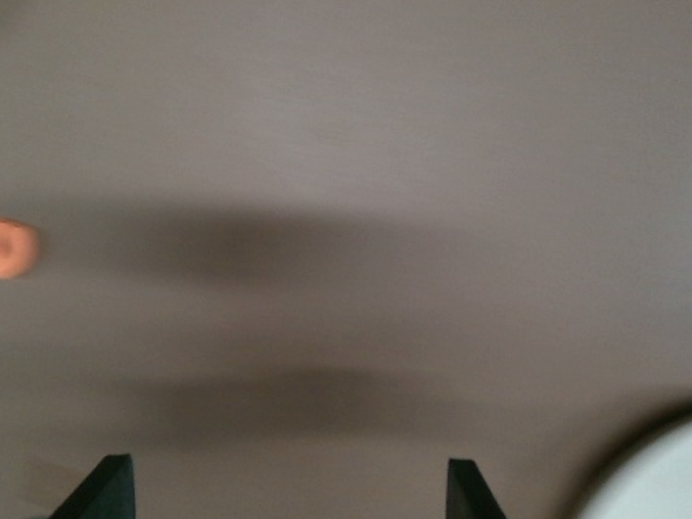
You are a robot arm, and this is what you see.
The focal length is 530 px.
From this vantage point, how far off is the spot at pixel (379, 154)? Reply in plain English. The spot at pixel (379, 154) has a depth from the camera of 9.4 in.
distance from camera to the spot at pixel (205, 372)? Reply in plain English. Along the camera's viewing axis, the spot at pixel (205, 372) is 9.7 in out.
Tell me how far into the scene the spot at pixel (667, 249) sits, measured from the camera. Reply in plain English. Measured from the camera, the spot at pixel (667, 249) is 10.1 in away.
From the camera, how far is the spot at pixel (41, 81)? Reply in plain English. In this image, the depth of the spot at pixel (41, 81) is roughly 8.8 in.
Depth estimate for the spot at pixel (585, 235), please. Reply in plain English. The spot at pixel (585, 235) has a depth from the camera of 9.9 in.
